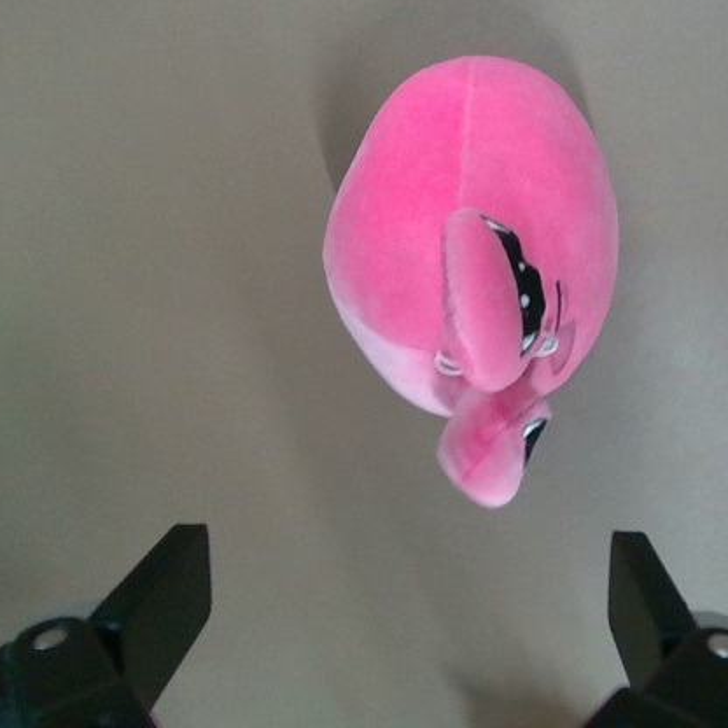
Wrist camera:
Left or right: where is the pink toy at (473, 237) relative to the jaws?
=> To line up with the pink toy at (473, 237), the gripper must shift right.
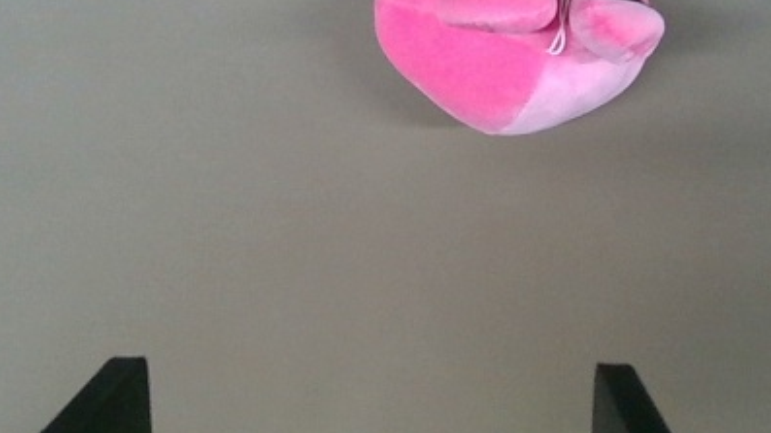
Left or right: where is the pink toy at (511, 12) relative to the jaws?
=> To line up with the pink toy at (511, 12), the gripper must shift right.
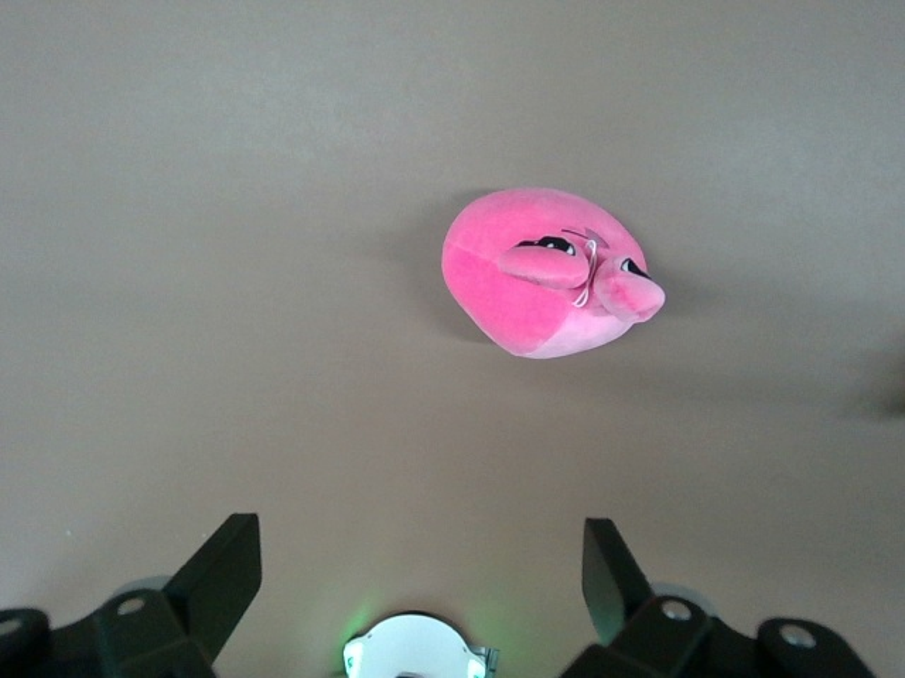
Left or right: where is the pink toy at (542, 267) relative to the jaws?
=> To line up with the pink toy at (542, 267), the gripper must shift right.
